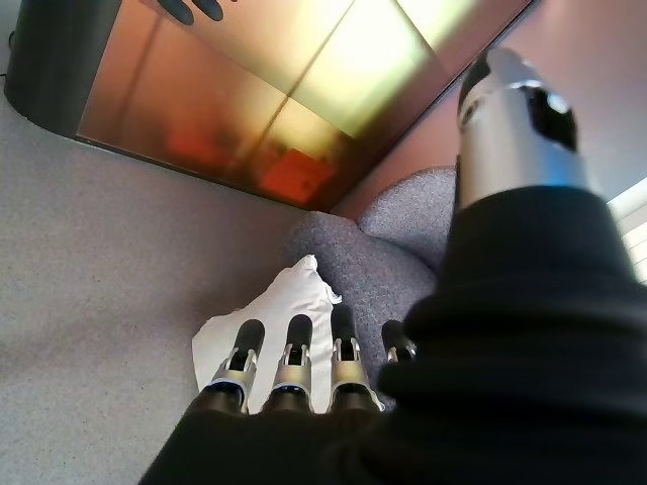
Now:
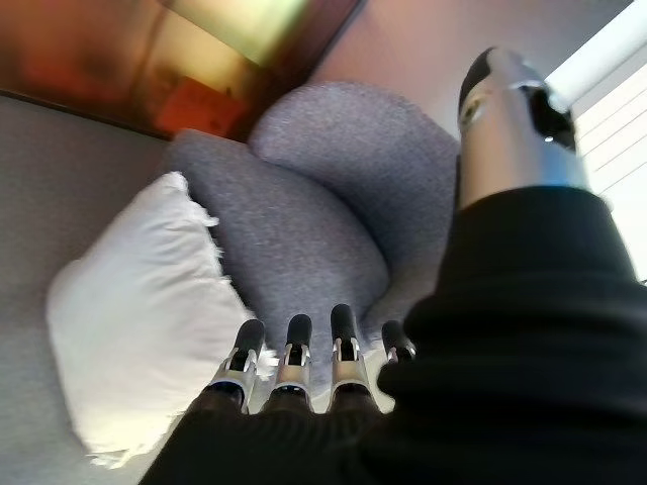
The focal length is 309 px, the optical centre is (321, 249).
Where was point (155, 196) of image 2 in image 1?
[298, 277]
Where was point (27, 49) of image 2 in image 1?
[178, 129]
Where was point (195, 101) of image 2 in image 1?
[295, 167]
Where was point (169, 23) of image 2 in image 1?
[287, 108]
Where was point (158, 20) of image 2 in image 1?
[280, 106]
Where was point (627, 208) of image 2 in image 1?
out of view
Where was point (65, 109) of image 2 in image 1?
[195, 175]
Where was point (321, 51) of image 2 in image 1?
[410, 124]
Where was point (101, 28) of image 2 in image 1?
[237, 114]
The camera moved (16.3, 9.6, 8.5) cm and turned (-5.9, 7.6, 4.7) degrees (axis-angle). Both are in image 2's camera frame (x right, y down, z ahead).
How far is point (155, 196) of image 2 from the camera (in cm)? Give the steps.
In image 1: (298, 277)
Lens distortion: small
With the camera's turn undone = (298, 277) rotated by (5.9, -7.6, -4.7) degrees = (257, 249)
Parallax in x = 257 - 155 = 102 px
Pixels from centre = 257 - 321 = -64 px
Depth = (focal length * move right - pixels from centre * move ahead) / parallax = (309 * 16.3 - (-64) * 8.5) / 102 = (5036.7 - (-544)) / 102 = 5580.7 / 102 = 54.7 cm
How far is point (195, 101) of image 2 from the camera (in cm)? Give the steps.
In image 1: (295, 167)
Lens distortion: small
With the camera's turn undone = (295, 167) rotated by (5.9, -7.6, -4.7) degrees = (243, 134)
Parallax in x = 243 - 195 = 48 px
Pixels from centre = 243 - 321 = -78 px
Depth = (focal length * move right - pixels from centre * move ahead) / parallax = (309 * 16.3 - (-78) * 8.5) / 48 = (5036.7 - (-663)) / 48 = 5699.7 / 48 = 118.7 cm
